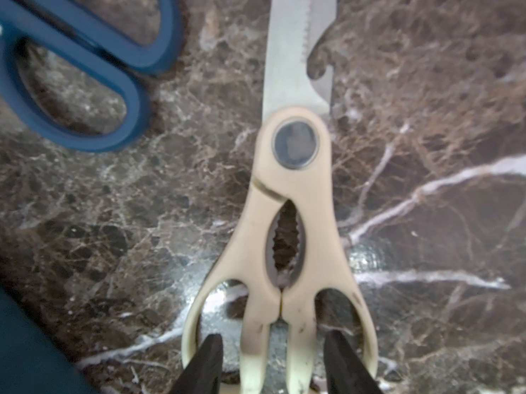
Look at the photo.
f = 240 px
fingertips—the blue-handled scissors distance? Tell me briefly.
I estimate 140 mm.
